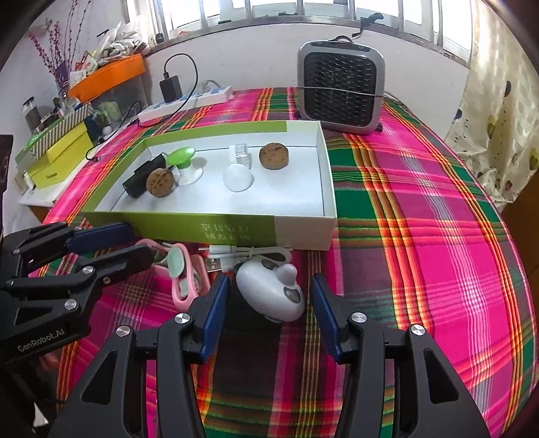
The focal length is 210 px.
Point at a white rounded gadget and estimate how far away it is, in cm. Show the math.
Location: (270, 289)
Edges: (243, 297), (297, 283)
Apparent size = √((297 - 243)² + (297 - 283)²) = 56 px
Actual size ≈ 3.0 cm
Depth = focal length · actual size / apparent size = 210 · 3.0 / 56 = 11.2 cm
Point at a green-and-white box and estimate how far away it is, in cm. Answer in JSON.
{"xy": [287, 207], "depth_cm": 17.2}
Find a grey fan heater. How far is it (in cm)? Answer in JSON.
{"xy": [341, 75], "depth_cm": 19.3}
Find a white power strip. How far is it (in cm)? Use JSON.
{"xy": [219, 95], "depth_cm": 38.9}
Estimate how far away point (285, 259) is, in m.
0.14
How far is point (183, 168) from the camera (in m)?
0.20
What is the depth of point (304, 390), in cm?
8.7
